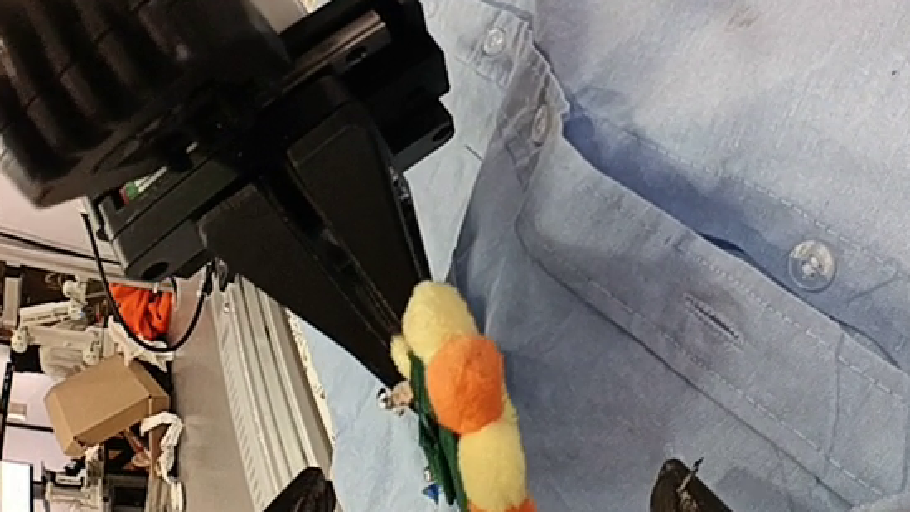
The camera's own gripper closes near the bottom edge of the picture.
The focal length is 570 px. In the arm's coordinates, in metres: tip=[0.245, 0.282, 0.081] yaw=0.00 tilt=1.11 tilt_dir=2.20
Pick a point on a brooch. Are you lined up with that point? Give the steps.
Brooch: pixel (478, 448)
Going straight down, the gripper lands at: (490, 493)
Offset right in the picture ≈ 0.012 m, ignoring height (the point only appears left of the landing spot because of the viewpoint)
Offset up in the picture ≈ 0.009 m
Picture right, in the arm's axes = (cos(yaw), sin(yaw)) = (cos(0.00), sin(0.00)) = (1.000, 0.000)
Picture up, in the arm's axes = (-sin(yaw), cos(yaw)) = (0.000, 1.000)
Move = offset right · picture right + offset up · picture up = 0.012 · (1.000, 0.000) + 0.009 · (0.000, 1.000) = (0.012, 0.009) m
Goal = tip + move = (0.245, 0.282) + (0.012, 0.009) = (0.257, 0.291) m
Distance to move = √(0.012² + 0.009²) = 0.015 m
Lined up (within 0.02 m)? 0.015 < 0.02, so yes
